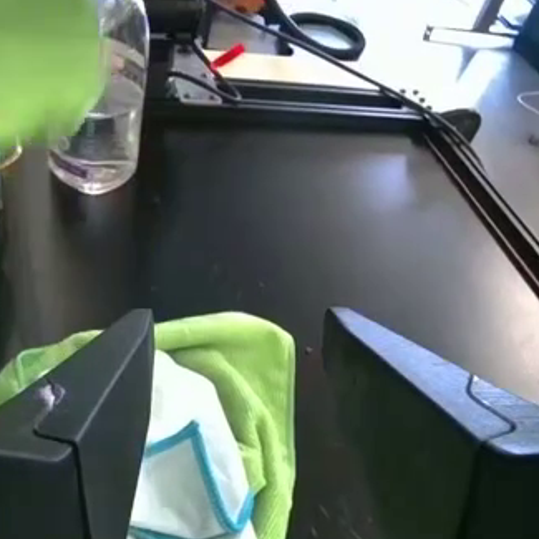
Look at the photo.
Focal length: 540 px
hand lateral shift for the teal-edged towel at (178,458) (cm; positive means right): -2.4
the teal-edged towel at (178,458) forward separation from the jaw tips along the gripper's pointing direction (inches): 5.6
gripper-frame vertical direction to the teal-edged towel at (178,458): down
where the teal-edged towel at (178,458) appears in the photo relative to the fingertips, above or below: below
